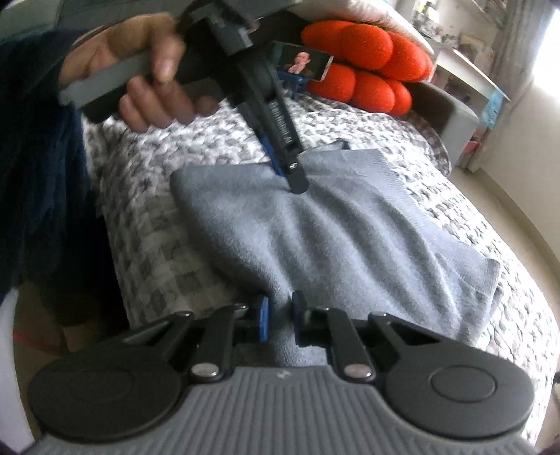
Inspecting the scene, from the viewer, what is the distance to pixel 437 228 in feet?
0.89

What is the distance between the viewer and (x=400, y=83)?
23.73 inches

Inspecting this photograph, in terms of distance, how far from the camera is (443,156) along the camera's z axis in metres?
0.62

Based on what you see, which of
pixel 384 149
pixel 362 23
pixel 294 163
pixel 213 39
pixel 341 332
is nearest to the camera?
pixel 341 332

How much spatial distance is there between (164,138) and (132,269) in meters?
0.19

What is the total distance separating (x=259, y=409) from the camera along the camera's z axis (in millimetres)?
44

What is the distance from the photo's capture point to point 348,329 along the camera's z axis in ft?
0.26

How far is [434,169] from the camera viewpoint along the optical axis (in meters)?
0.46

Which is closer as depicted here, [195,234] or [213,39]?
[213,39]

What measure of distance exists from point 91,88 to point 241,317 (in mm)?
197

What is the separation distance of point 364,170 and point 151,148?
273 mm

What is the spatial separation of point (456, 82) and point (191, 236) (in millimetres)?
2142

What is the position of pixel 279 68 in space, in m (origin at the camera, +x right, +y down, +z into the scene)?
(-0.004, -0.396, 0.539)

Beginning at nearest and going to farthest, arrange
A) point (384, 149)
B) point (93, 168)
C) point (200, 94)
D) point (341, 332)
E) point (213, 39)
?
1. point (341, 332)
2. point (213, 39)
3. point (200, 94)
4. point (93, 168)
5. point (384, 149)

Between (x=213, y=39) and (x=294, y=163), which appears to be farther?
(x=294, y=163)

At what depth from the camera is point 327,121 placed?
45.3 cm

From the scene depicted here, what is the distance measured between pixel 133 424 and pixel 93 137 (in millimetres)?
460

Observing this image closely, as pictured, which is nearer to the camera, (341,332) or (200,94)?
(341,332)

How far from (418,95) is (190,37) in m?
0.75

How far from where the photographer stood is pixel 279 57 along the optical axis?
530 mm

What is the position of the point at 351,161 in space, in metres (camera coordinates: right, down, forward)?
(0.089, -0.090, 0.312)

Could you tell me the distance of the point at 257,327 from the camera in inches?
3.67

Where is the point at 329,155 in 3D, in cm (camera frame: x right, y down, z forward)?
(6.0, -9.4, 30.7)
